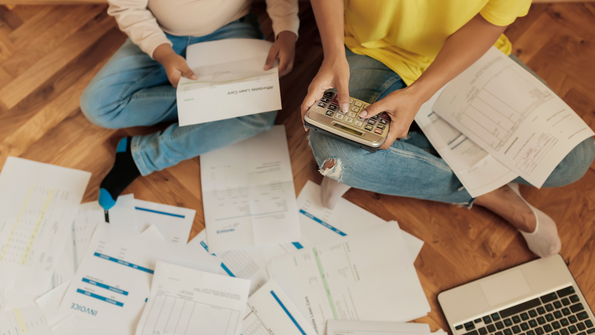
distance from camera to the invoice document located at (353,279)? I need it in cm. 88.7 cm.
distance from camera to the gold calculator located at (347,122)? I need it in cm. 70.4 cm.
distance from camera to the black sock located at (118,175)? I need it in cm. 93.8 cm.
